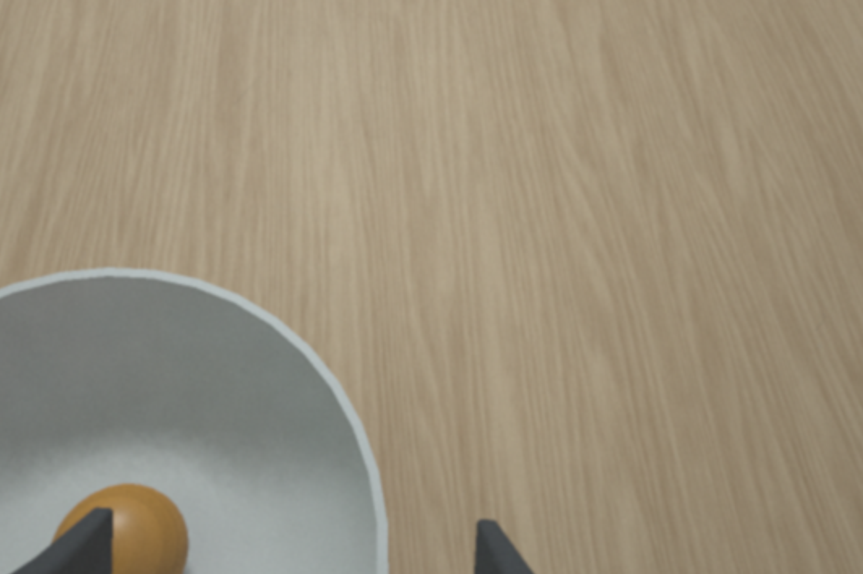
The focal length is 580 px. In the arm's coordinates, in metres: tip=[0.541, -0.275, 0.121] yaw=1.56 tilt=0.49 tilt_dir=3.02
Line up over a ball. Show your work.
Ball: pixel (137, 552)
Spot straight below the gripper: (296, 549)
Error right in the picture ≈ -0.044 m
Error up in the picture ≈ -0.002 m
Picture right, in the arm's axes = (cos(yaw), sin(yaw)) = (cos(1.56), sin(1.56)) = (0.011, 1.000)
Picture up, in the arm's axes = (-sin(yaw), cos(yaw)) = (-1.000, 0.011)
Move = error right × picture right + error up × picture up = -0.044 × (0.011, 1.000) + (-0.002) × (-1.000, 0.011) = (0.002, -0.044) m
Goal = tip + move = (0.541, -0.275) + (0.002, -0.044) = (0.543, -0.319) m
Distance to move = √(0.002² + (-0.044)²) = 0.044 m
Lined up before moving (within 0.02 m)? 0.044 ≥ 0.02, so no
